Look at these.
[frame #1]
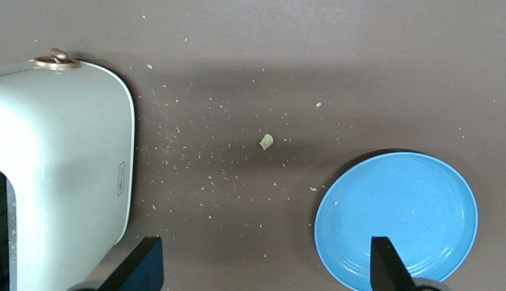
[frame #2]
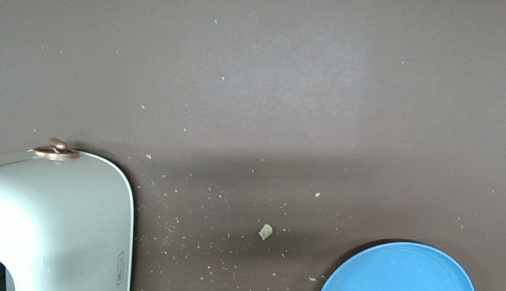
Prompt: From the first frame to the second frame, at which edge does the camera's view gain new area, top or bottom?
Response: Top.

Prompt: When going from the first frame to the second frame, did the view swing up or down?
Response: Up.

